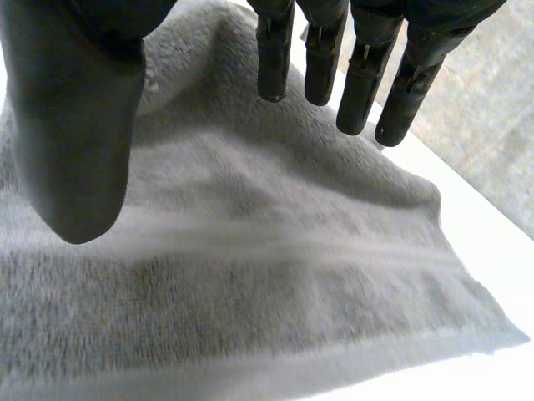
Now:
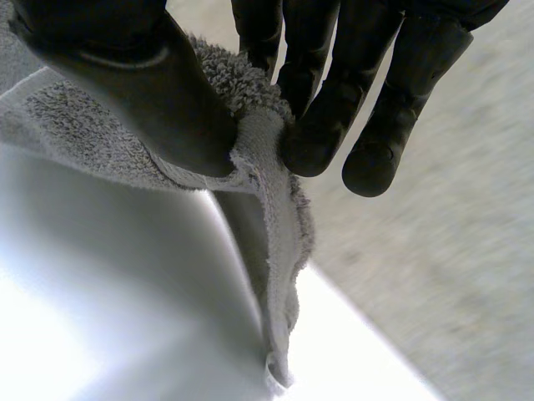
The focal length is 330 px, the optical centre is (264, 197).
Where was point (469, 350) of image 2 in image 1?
out of view
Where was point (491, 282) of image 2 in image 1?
out of view
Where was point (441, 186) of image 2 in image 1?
out of view
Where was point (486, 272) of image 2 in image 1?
out of view
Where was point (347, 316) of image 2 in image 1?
out of view
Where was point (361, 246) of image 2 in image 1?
out of view
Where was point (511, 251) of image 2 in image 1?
out of view
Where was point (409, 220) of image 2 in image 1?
out of view
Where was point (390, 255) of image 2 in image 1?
out of view
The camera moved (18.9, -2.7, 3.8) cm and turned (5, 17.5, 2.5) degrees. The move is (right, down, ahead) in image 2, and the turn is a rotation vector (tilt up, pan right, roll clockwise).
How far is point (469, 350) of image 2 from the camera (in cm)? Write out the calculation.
Same point in image 1: out of view, so can't triangulate
Depth by eye ~ 53.5 cm
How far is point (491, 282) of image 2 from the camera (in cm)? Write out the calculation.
Same point in image 1: out of view, so can't triangulate
Depth by eye ~ 51.8 cm
